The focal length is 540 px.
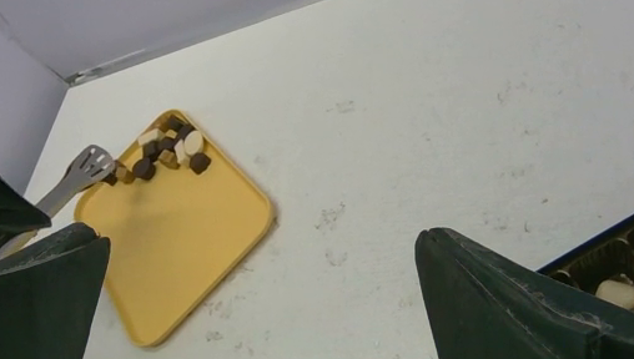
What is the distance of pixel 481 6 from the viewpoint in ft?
2.044

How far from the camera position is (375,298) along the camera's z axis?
1.640 ft

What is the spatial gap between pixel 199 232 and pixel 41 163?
0.439 metres

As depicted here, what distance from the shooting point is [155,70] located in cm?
88.9

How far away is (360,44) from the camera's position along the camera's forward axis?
687 mm

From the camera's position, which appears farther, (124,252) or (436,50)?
(124,252)

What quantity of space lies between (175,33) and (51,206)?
0.431m

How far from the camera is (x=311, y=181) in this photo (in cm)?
60.5

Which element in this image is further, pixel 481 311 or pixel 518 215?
pixel 518 215

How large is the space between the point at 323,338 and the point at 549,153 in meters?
0.261

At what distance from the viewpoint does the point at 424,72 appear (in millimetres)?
612

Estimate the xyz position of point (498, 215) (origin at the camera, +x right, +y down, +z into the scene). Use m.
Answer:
(0.157, 0.031, 0.489)

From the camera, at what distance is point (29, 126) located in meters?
0.962

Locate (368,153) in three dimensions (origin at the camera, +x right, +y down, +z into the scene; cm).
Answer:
(5.4, -2.8, 58.9)

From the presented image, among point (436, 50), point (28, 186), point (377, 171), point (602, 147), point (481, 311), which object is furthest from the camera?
point (28, 186)

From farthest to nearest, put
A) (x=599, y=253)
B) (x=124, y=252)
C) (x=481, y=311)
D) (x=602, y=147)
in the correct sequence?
(x=124, y=252), (x=602, y=147), (x=599, y=253), (x=481, y=311)

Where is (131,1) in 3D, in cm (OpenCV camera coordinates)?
(-30.6, -29.3, 86.2)

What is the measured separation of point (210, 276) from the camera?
598 millimetres

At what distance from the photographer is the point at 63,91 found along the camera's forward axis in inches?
40.97

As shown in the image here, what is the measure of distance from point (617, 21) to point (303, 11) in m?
0.399

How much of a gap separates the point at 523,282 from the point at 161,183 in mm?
664

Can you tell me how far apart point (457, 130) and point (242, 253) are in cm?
25.9

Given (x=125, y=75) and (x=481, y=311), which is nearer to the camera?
(x=481, y=311)
